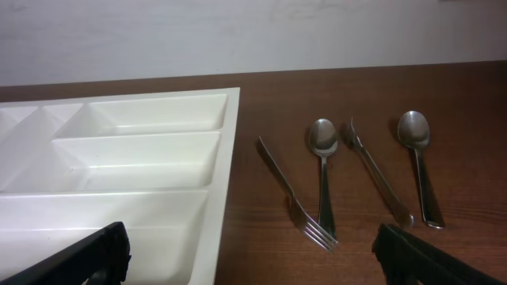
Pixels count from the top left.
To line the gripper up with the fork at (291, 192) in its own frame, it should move 4.7 cm to the right and 11.2 cm down.
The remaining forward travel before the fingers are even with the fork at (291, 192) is 18.3 cm.
